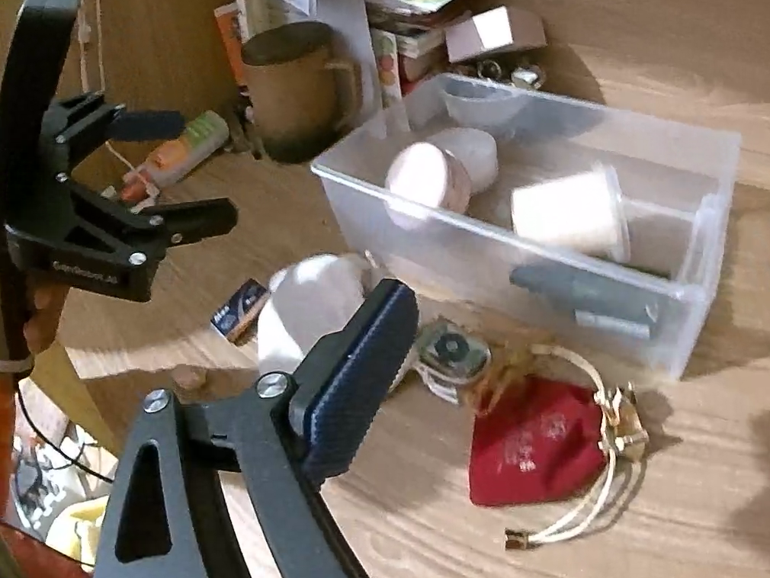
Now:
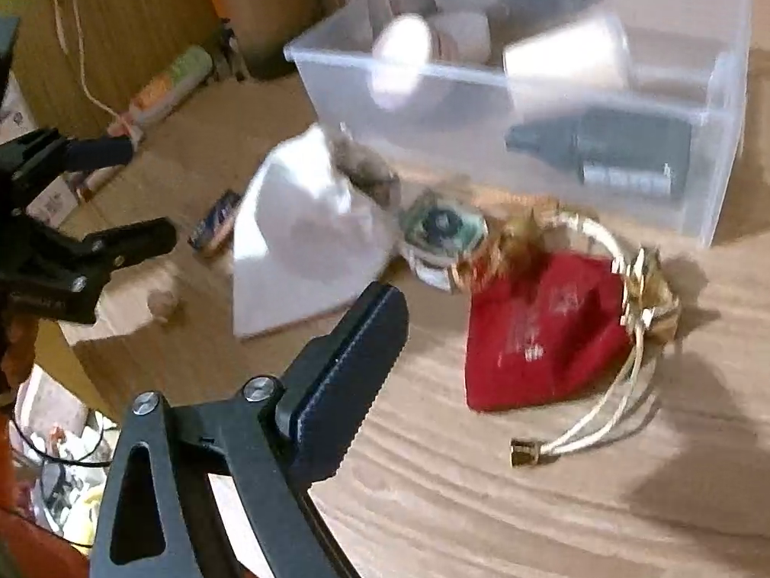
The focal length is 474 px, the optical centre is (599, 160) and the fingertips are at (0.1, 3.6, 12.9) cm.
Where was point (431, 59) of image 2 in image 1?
[447, 195]
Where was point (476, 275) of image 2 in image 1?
[480, 399]
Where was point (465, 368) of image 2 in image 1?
[469, 470]
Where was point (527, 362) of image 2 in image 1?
[521, 472]
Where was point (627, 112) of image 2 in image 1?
[616, 277]
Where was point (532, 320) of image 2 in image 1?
[527, 440]
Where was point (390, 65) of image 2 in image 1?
[410, 202]
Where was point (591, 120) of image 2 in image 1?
[585, 272]
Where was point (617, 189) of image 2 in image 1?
[603, 329]
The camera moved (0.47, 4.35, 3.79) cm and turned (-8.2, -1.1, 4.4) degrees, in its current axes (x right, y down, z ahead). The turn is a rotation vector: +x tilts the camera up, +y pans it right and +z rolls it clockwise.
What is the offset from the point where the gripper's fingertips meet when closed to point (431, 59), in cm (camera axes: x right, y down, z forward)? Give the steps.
In image 1: (447, 195)
Lens distortion: too large to triangulate
Estimated depth ≈ 26.0 cm
Right of the camera ≈ -9.8 cm
Down from the camera ≈ -5.9 cm
From the fingertips = (right, down, depth) − fingertips = (-9.8, -5.9, 26.0) − (0.1, 3.6, 12.9) = (-9.9, -9.5, 13.1) cm
Between the fingers? no
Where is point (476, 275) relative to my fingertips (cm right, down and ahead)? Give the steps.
In image 1: (480, 399)
Lens distortion: too large to triangulate
Estimated depth ≈ 18.9 cm
Right of the camera ≈ -5.1 cm
Down from the camera ≈ 4.8 cm
From the fingertips = (right, down, depth) − fingertips = (-5.1, 4.8, 18.9) − (0.1, 3.6, 12.9) = (-5.2, 1.2, 6.0) cm
Between the fingers? no
